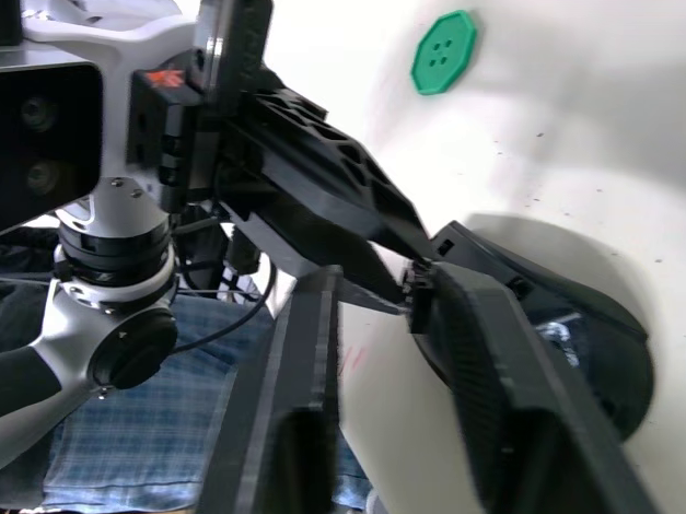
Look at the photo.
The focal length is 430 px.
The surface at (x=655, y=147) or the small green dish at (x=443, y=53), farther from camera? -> the small green dish at (x=443, y=53)
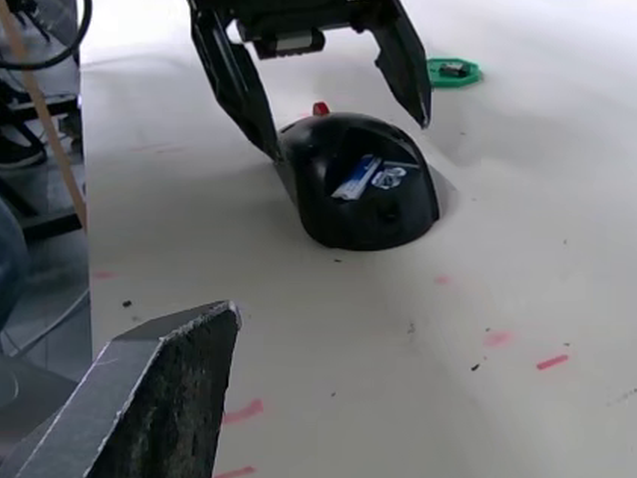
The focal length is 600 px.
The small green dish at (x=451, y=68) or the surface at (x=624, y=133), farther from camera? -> the small green dish at (x=451, y=68)
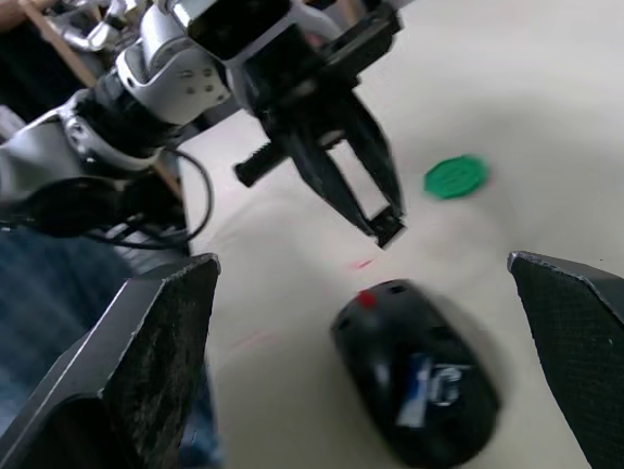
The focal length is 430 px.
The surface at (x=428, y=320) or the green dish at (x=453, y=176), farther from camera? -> the green dish at (x=453, y=176)
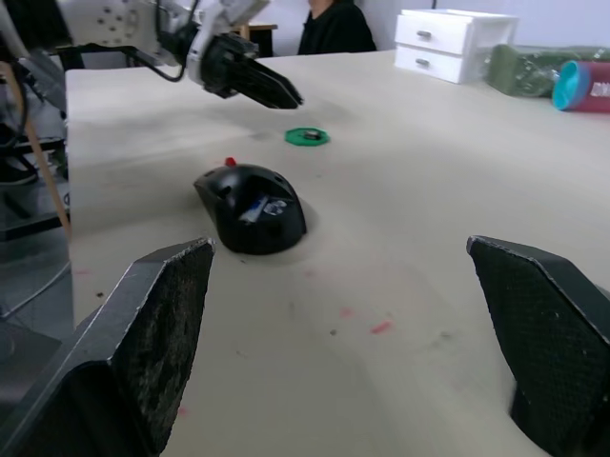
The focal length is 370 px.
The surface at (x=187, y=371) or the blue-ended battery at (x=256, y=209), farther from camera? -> the blue-ended battery at (x=256, y=209)
